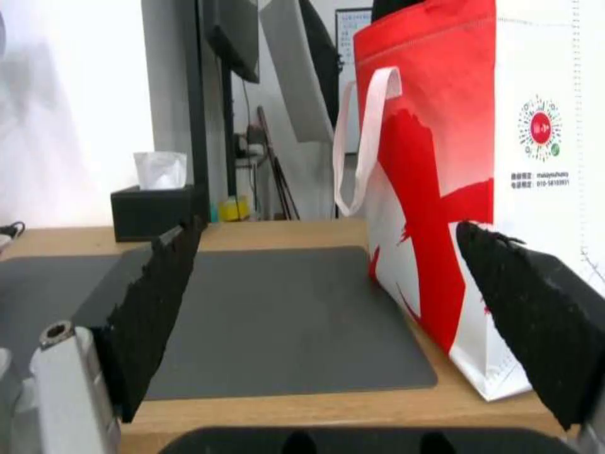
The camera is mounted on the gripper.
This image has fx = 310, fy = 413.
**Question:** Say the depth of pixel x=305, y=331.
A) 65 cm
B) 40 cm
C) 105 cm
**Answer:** B

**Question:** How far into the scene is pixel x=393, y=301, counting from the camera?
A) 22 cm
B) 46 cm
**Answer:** B

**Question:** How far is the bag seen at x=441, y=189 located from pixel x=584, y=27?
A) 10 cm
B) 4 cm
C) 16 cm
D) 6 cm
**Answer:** C

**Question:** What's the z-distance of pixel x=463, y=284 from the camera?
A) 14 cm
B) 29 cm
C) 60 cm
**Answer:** B

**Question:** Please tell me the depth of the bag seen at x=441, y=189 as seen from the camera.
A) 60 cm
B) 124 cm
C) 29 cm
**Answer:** C

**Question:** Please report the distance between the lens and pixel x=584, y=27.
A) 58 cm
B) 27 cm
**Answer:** B

